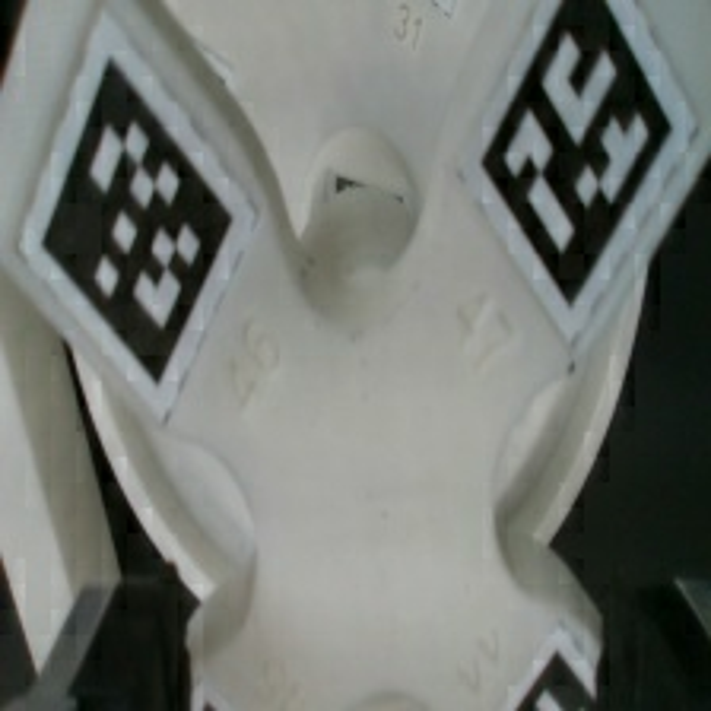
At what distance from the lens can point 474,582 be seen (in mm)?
89

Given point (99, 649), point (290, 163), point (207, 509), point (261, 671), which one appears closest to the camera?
point (99, 649)

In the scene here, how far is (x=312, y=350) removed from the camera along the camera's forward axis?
0.08 metres

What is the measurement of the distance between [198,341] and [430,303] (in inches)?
1.43

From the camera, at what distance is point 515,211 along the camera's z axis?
0.246 ft

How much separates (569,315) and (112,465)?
0.572 ft

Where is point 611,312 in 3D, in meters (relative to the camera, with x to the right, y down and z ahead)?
(0.039, -0.003, 0.079)

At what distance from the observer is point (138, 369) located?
0.260 feet

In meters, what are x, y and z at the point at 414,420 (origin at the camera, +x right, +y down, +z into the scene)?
(0.009, 0.007, 0.082)

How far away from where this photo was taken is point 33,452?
0.18 meters

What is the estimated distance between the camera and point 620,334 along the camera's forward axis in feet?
0.60

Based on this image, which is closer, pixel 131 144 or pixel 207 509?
pixel 131 144

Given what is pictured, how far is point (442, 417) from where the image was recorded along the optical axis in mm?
82

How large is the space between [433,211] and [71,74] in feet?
0.17

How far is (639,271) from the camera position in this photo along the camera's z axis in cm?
7.7

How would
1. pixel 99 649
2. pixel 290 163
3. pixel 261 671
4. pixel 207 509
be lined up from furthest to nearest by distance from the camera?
pixel 207 509
pixel 290 163
pixel 261 671
pixel 99 649

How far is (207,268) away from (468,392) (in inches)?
1.67

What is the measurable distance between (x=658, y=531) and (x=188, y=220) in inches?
8.70

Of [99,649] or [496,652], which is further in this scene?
[496,652]

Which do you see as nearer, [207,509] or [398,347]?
[398,347]

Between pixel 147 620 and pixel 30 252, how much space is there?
0.04 m

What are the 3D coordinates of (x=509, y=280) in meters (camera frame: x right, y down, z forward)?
(0.023, -0.006, 0.077)

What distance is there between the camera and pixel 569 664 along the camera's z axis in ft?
0.31
